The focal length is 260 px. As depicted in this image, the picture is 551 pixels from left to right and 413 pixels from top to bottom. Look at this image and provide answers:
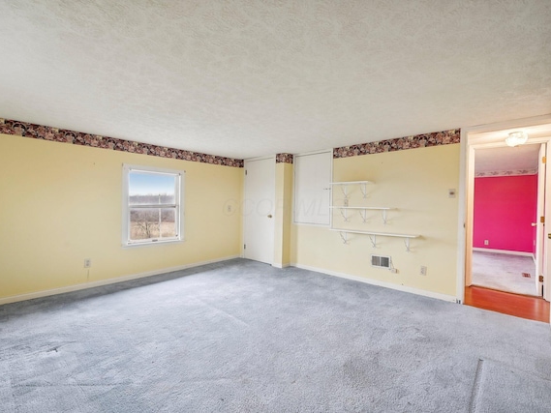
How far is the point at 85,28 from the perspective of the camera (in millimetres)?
1530

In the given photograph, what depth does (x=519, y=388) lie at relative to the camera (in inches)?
69.4

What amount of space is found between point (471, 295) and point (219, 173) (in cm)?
477

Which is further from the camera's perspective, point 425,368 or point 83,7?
point 425,368

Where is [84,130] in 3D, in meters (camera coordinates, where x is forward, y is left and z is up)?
(3.67, 2.59, 1.04)

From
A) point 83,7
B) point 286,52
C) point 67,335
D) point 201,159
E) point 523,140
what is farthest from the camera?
point 201,159

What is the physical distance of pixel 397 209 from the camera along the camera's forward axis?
153 inches

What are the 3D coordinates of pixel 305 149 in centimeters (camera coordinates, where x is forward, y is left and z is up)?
(472, -55, 103)

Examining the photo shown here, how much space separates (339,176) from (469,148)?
1928 millimetres

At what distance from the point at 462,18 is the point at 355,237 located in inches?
132

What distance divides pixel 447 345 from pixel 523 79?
227 cm

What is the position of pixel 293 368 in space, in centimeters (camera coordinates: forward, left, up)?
(199, -14, -122)

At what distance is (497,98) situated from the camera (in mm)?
2339

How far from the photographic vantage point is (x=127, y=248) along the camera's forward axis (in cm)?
429

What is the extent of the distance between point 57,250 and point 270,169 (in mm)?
3577

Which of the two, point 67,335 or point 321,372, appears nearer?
point 321,372

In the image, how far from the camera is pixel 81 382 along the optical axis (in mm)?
1856

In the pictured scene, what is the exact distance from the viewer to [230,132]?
12.0 feet

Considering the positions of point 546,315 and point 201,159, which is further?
point 201,159

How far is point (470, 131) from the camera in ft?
10.6

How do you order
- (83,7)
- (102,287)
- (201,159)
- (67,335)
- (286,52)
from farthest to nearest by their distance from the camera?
(201,159)
(102,287)
(67,335)
(286,52)
(83,7)

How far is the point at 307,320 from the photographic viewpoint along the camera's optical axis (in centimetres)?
282

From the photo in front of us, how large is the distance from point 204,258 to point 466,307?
4.35 m
